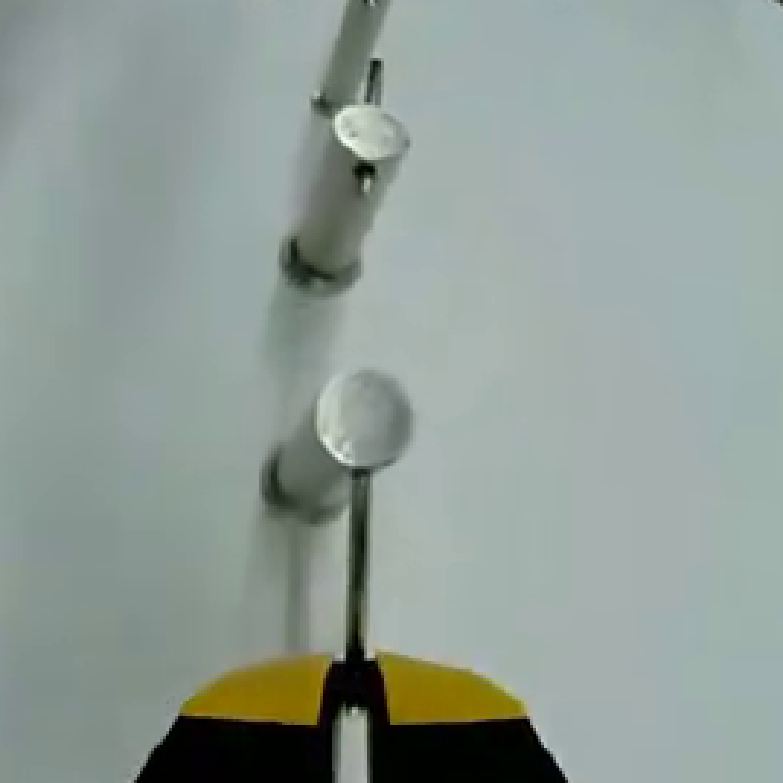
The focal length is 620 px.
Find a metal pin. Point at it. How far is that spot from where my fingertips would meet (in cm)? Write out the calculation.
Where the fingertips would meet: pixel (355, 669), depth ≈ 12.5 cm
Metal pin: pixel (353, 432), depth ≈ 11.2 cm
Ahead = object depth - fingertip depth = 11.2 - 12.5 = -1.3 cm
Right of the fingertips ≈ -0.1 cm
Down from the fingertips ≈ -5.4 cm
Total distance = sqrt(ahead^2 + right^2 + down^2) = sqrt((-1.3)^2 + (-0.1)^2 + (-5.4)^2) = 5.6 cm
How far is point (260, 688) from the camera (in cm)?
8.9
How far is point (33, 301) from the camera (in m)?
0.17
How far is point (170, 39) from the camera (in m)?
0.22
